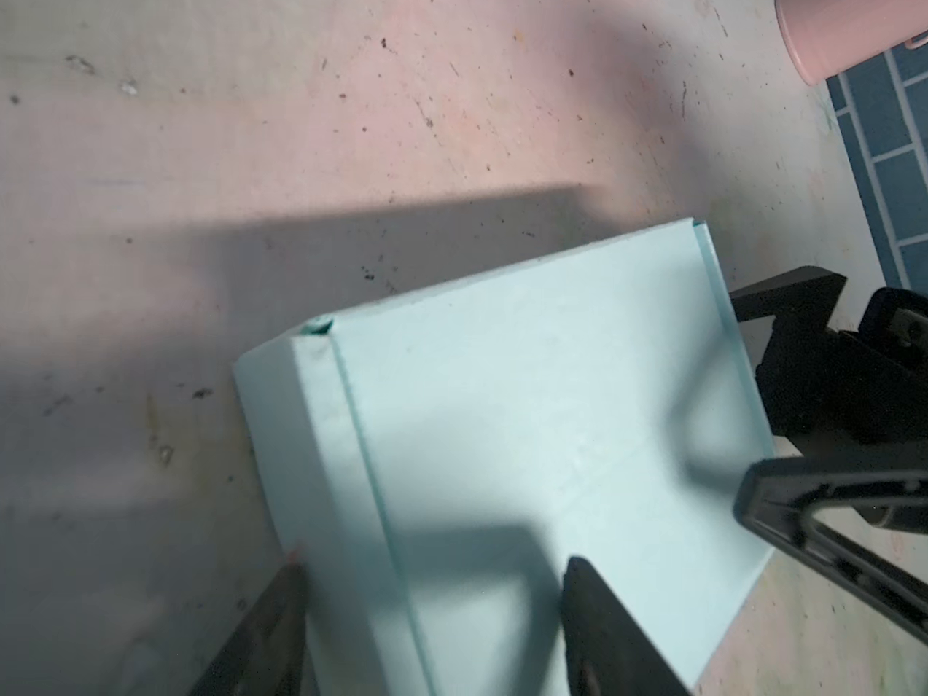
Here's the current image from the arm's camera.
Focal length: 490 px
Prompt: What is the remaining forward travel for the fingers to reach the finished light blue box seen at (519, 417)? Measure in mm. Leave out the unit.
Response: 19

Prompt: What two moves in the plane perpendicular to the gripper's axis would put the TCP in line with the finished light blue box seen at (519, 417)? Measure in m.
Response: right 0.020, then up 0.021

